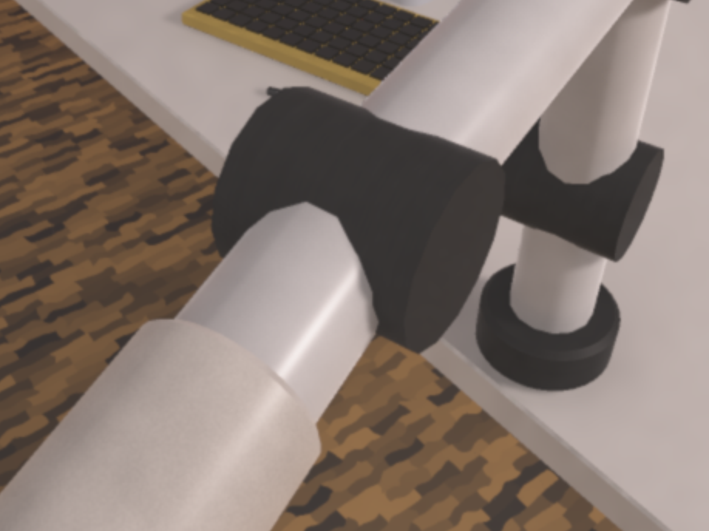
camera to the point at (255, 230) distance pls -> Maybe 278 mm.
how much farther is the point at (397, 42) compared to the point at (337, 275) -> The point at (397, 42) is 565 mm farther back.
Need depth of the point at (59, 497) from the camera. -> About 222 mm from the camera.
Please determine how far apart the point at (326, 525) and the point at (255, 230) are. -> That's roughly 1227 mm.
depth of the point at (417, 465) -> The camera is 1520 mm from the point at (417, 465).
For this image, determine the depth of the point at (326, 525). -> It's roughly 1440 mm from the lens.
Distance of the point at (169, 442) from camera < 100 mm? Reply YES or NO. -> NO.
